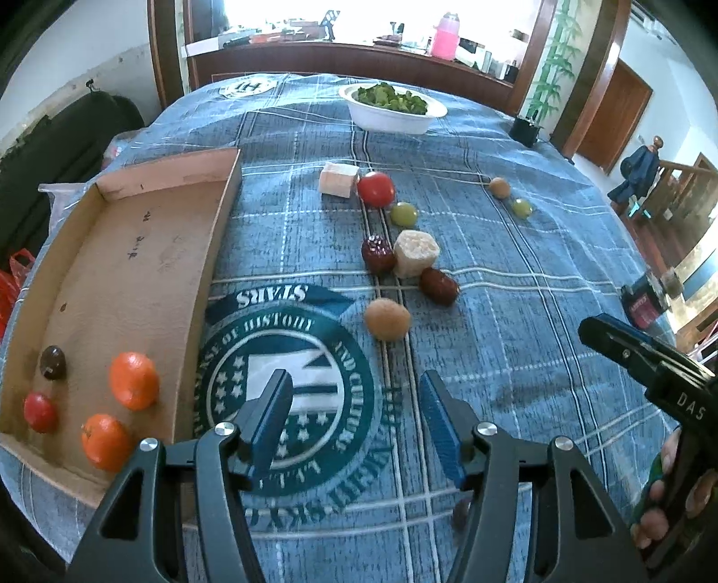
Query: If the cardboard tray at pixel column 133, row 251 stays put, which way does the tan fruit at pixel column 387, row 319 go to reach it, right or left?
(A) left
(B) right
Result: A
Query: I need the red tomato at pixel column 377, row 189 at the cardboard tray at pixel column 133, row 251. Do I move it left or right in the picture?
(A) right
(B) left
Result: B
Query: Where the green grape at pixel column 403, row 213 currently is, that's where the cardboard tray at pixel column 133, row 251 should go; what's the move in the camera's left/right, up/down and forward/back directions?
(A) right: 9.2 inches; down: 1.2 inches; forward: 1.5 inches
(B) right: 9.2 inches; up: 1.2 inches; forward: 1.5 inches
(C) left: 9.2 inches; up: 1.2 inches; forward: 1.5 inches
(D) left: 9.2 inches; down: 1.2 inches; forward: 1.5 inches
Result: B
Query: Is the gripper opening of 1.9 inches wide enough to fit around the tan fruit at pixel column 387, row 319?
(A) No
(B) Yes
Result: B
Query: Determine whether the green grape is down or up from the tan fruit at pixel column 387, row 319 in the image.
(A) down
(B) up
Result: B
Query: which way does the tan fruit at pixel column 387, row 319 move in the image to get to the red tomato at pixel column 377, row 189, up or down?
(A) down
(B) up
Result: B
